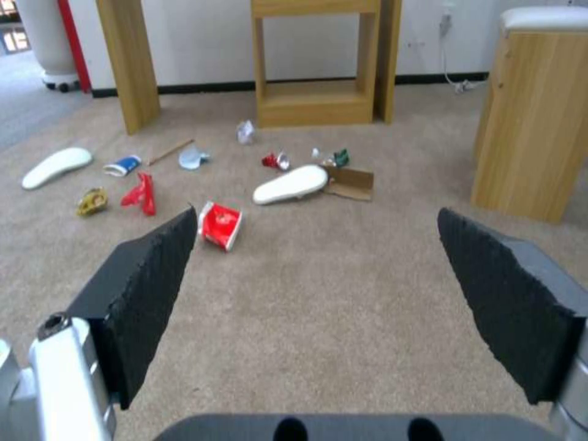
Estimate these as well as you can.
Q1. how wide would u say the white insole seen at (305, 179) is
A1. 8.1 centimeters

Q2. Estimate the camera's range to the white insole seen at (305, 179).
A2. 98.8 centimeters

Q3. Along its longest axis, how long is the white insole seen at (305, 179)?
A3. 25.4 centimeters

